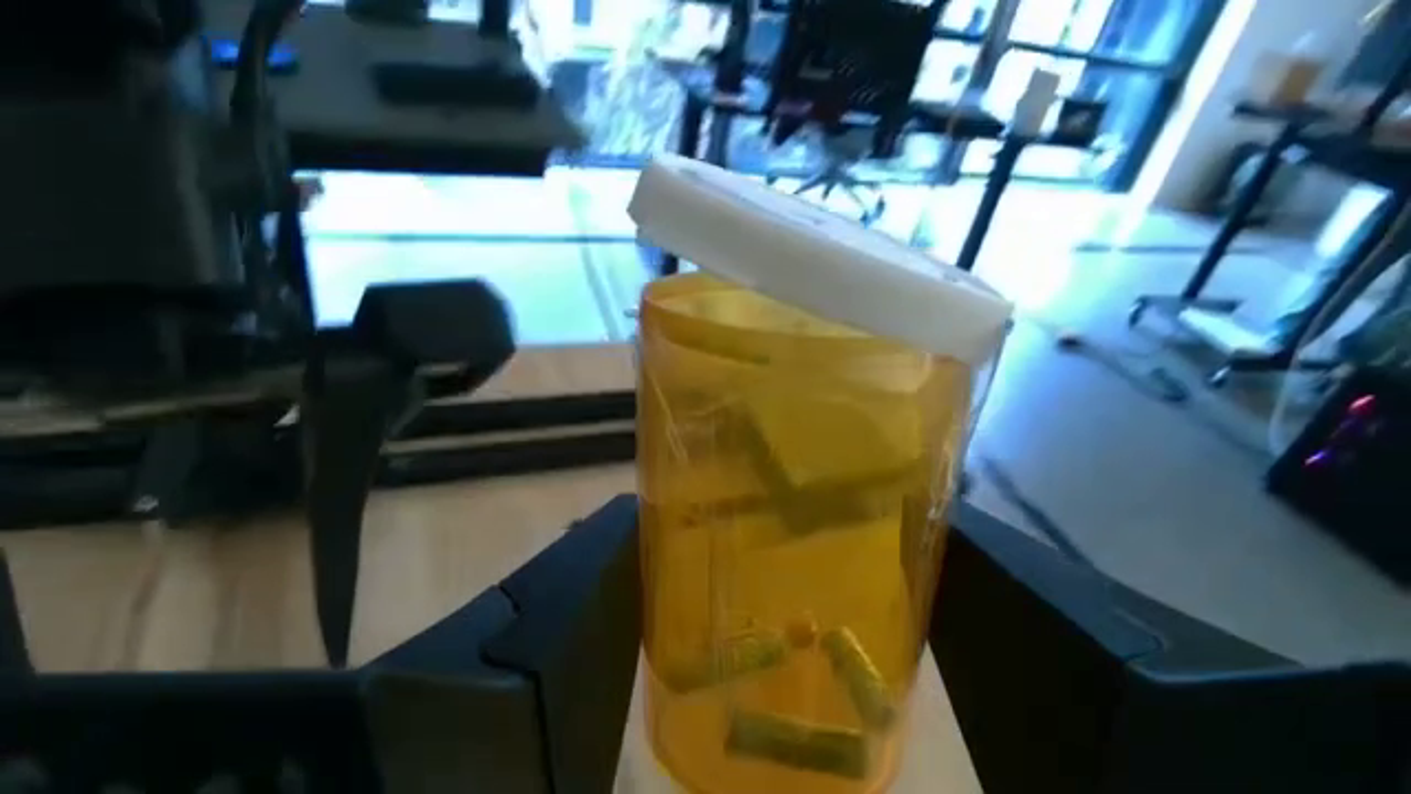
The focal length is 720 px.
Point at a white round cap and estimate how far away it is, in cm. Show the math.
Position in the image: (796, 252)
Endpoints: (638, 188), (1001, 336)
Span in pixels = sqrt((1001 - 638)^2 + (336 - 188)^2) = 392 px
Physical span ≈ 4.4 cm
Distance = focal length * physical span / span in pixels = 720 * 4.4 / 392 = 8.1 cm
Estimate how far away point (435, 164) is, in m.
0.169
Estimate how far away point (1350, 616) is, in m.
1.937
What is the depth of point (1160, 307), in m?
3.268
